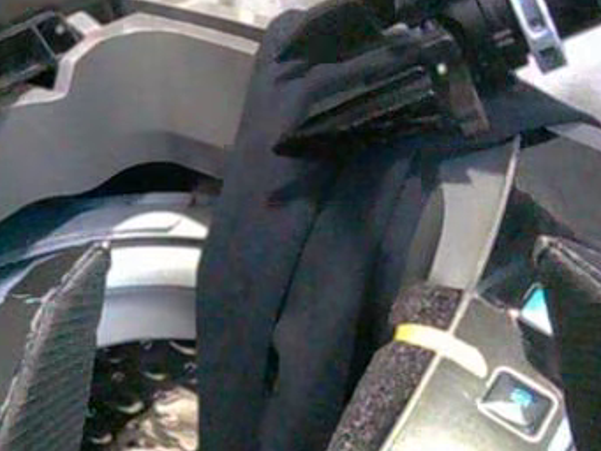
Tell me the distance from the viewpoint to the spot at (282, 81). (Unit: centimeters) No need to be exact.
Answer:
35 centimeters
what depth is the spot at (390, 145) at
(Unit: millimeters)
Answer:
312 millimeters
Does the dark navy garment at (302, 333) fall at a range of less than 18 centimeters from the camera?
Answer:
No
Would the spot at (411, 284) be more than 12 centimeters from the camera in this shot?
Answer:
Yes
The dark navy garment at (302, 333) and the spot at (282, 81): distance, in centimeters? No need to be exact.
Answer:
12 centimeters
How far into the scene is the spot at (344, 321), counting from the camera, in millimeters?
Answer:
304 millimeters
